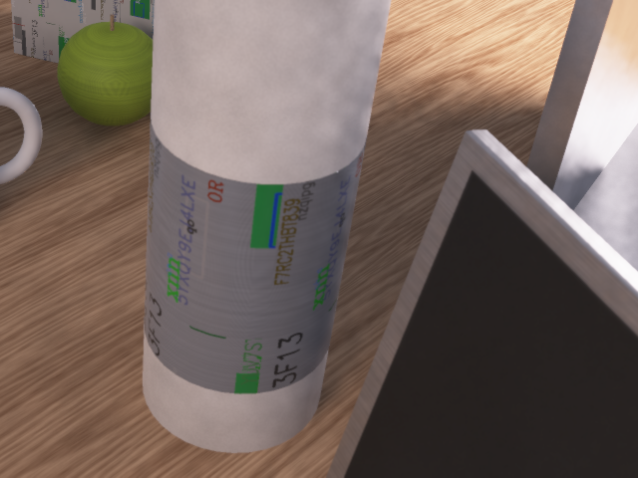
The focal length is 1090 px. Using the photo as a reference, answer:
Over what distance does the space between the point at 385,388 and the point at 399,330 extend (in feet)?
0.074

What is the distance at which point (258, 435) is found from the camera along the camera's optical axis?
50.2 cm

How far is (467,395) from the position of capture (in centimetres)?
33.4

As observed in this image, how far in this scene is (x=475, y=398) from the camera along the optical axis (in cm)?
33.1

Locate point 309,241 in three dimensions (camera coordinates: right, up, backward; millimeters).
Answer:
(-4, -1, -437)

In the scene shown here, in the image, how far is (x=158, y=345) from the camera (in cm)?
48.7

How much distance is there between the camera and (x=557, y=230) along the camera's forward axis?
29.7 centimetres

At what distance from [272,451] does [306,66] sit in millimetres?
206

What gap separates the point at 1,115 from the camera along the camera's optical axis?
69.8cm

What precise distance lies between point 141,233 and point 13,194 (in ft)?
0.267

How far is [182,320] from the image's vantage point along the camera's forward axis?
463 mm

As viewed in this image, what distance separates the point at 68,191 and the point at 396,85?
26.3 cm

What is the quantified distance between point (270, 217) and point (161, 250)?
5.8 centimetres

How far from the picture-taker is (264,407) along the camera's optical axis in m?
0.491

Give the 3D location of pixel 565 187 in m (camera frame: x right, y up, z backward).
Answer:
(0.136, 0.028, -0.604)

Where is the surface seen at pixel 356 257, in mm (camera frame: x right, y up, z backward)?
(22, -11, -629)

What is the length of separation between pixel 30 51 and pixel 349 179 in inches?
15.63

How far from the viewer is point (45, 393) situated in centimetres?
52.0
